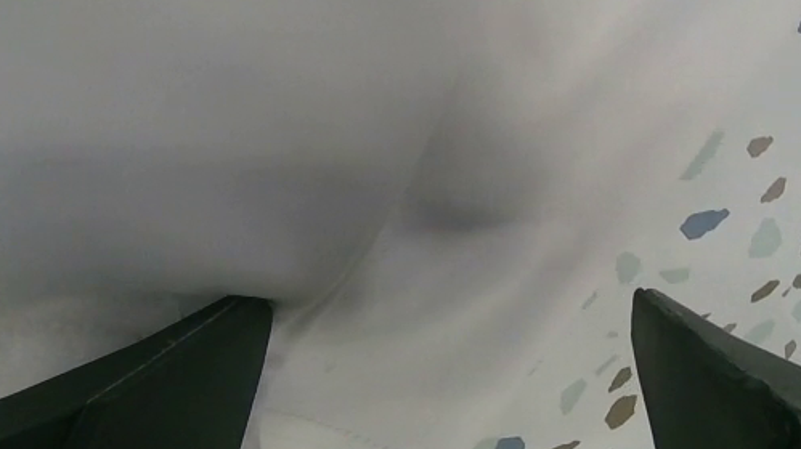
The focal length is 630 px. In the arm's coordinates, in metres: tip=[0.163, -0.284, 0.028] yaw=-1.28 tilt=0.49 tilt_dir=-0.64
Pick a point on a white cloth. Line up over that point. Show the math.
White cloth: at (365, 66)
Going straight down, the gripper lands at: (417, 252)
Error right in the image ≈ -0.009 m
Error up in the image ≈ 0.053 m
Image right, in the arm's axes = (cos(yaw), sin(yaw)) = (cos(-1.28), sin(-1.28)) = (0.287, -0.958)
Image up, in the arm's axes = (-sin(yaw), cos(yaw)) = (0.958, 0.287)
Move = error right × image right + error up × image up = -0.009 × (0.287, -0.958) + 0.053 × (0.958, 0.287) = (0.048, 0.024) m
Goal = tip + move = (0.163, -0.284) + (0.048, 0.024) = (0.211, -0.260) m
Distance to move = √(0.048² + 0.024²) = 0.054 m
Lined up before moving (within 0.02 m)? 0.054 ≥ 0.02, so no
